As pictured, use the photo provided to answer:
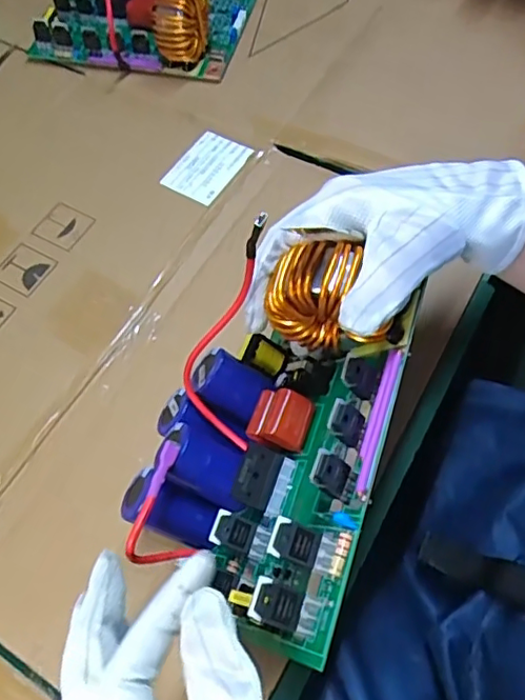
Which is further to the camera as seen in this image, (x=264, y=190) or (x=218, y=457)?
(x=264, y=190)

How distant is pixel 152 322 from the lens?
42.9 centimetres

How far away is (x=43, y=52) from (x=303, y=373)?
0.445 meters

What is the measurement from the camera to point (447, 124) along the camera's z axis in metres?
0.590

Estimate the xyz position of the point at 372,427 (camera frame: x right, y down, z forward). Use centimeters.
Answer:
(5.0, 3.5, 27.1)

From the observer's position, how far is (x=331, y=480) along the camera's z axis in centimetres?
25.3

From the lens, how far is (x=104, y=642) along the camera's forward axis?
10.01 inches

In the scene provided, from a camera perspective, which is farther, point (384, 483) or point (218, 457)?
point (384, 483)

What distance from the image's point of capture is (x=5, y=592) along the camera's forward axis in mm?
364

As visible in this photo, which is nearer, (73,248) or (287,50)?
(73,248)

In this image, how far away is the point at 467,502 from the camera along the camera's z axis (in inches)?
19.38

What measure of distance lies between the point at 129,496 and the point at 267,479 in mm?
78

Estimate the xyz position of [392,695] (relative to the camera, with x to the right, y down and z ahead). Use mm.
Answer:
(82, 215, 384)

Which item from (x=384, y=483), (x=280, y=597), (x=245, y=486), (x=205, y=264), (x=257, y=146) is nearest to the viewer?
(x=280, y=597)

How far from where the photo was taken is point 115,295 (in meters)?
0.443

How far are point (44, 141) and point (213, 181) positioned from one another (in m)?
0.164

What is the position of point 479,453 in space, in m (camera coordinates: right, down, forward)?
(0.189, 0.089, 0.519)

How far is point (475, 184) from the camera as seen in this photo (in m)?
0.300

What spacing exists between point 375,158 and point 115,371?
0.271 metres

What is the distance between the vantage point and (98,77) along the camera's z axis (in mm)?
549

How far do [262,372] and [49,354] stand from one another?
0.162 meters

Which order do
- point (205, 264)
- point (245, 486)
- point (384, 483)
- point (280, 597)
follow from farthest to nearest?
point (205, 264)
point (384, 483)
point (245, 486)
point (280, 597)

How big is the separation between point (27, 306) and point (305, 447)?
0.811 ft
